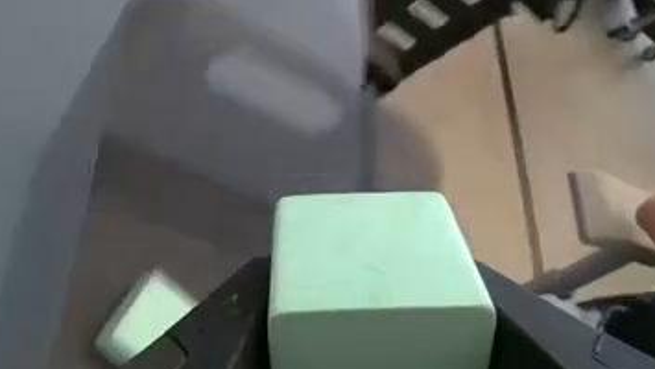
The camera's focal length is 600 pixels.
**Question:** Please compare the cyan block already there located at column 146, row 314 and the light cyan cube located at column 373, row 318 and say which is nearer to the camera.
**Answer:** The light cyan cube.

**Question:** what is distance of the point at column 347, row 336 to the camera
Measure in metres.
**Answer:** 0.080 metres.

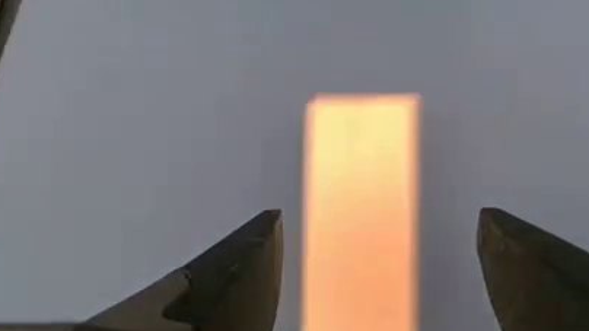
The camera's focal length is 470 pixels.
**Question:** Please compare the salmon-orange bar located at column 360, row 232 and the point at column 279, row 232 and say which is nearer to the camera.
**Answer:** The point at column 279, row 232.

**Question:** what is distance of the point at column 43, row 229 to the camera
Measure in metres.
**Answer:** 0.167 metres.

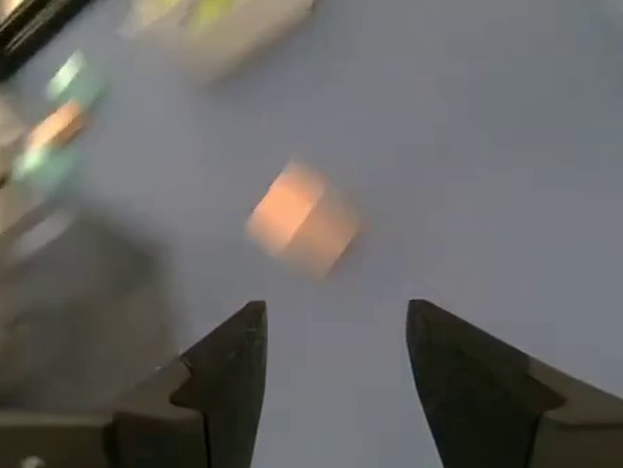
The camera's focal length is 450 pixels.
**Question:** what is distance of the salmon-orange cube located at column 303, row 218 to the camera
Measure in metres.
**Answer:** 0.226 metres.

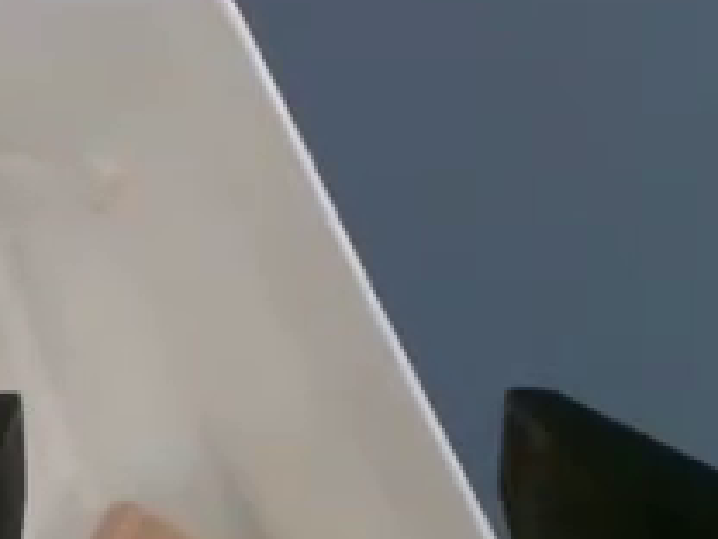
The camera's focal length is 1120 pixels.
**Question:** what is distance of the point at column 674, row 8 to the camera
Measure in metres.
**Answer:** 0.290 metres.

